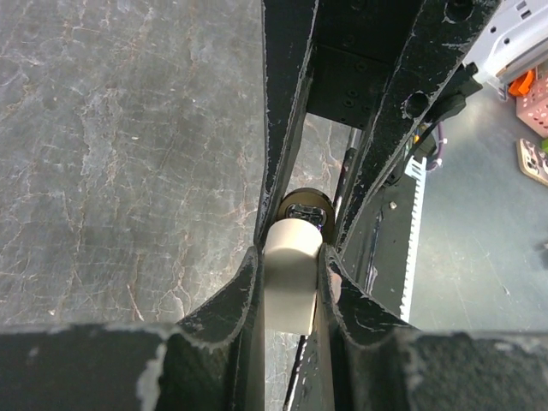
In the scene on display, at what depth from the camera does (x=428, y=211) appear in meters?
0.504

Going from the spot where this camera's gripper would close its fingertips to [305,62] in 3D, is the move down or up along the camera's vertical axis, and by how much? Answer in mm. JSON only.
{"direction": "up", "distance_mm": 71}

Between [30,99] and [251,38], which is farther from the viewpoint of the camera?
[251,38]

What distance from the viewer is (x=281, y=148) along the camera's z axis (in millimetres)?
145

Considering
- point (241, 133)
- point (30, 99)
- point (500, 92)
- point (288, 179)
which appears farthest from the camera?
point (500, 92)

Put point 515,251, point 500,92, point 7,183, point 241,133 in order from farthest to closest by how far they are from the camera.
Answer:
point 500,92
point 515,251
point 241,133
point 7,183

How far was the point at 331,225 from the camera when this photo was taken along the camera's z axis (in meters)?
0.160

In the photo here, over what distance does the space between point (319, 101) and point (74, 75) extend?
0.288 m

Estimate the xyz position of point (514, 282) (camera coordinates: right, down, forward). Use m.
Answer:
(0.364, 0.116, 0.533)

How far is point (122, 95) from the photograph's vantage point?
0.377 m

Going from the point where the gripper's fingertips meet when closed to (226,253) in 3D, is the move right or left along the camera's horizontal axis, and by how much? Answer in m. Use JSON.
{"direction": "left", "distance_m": 0.054}

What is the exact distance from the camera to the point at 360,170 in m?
0.142

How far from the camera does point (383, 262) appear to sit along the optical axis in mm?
439

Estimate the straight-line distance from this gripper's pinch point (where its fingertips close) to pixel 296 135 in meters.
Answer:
0.050

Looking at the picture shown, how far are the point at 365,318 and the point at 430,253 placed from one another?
445 millimetres

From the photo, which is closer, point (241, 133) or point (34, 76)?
point (34, 76)

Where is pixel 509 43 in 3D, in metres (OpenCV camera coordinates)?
(0.241, -0.166, 0.360)

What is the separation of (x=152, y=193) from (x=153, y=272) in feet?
0.243

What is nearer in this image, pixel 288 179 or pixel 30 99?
pixel 288 179

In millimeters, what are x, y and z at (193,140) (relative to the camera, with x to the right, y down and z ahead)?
(-83, -67, 392)

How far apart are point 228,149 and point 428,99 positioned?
0.299m

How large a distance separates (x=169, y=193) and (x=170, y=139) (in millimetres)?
58

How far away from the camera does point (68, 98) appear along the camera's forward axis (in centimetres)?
35.3

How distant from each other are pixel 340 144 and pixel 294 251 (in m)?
0.370

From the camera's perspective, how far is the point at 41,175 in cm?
32.3

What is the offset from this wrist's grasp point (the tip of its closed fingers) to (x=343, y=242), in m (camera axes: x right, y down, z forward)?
(0.022, -0.003, 0.009)

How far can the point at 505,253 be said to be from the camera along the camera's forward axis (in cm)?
54.7
